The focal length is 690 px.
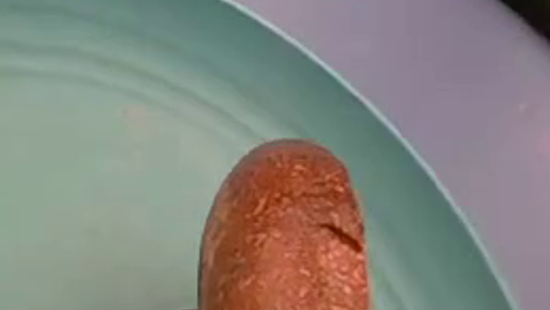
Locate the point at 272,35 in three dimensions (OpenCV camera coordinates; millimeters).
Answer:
(-2, -36, 214)

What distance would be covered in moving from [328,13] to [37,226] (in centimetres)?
18.6

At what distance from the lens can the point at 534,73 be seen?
1.304ft

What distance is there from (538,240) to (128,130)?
201 millimetres

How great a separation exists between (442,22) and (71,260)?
0.261 m

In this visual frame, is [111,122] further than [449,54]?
No

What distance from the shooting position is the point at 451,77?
343 mm

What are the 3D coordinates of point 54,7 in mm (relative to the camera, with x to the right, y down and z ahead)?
(-60, -40, 184)

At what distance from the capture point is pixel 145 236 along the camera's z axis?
18.2cm

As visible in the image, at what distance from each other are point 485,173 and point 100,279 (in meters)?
0.202

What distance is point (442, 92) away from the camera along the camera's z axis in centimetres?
33.2

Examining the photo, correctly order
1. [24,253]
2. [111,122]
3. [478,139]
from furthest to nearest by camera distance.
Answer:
[478,139]
[111,122]
[24,253]

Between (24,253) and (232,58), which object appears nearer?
(24,253)

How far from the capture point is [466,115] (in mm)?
333

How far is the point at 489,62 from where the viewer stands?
0.375 m

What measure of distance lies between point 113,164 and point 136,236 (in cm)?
2.1

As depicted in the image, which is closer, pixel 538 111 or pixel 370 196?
pixel 370 196

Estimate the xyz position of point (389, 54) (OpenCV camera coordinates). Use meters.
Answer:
(0.050, -0.045, 0.324)

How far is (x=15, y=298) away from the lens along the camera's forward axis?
153 mm

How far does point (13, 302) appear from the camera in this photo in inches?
5.97

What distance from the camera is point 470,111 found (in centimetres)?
33.7

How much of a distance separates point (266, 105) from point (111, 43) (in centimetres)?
5.2

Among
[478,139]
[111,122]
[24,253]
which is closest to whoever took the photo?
[24,253]
